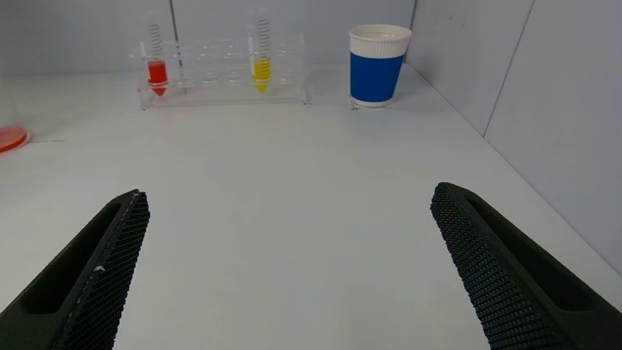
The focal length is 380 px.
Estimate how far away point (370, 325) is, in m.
0.247
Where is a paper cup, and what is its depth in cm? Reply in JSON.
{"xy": [378, 45], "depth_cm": 45.7}
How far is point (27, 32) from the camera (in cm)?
64.0
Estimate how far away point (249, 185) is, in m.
0.380
